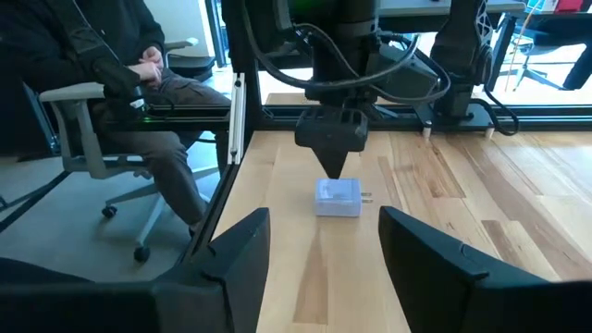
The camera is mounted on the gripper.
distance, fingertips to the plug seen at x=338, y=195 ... 254 mm.
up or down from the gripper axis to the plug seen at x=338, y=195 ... Down.
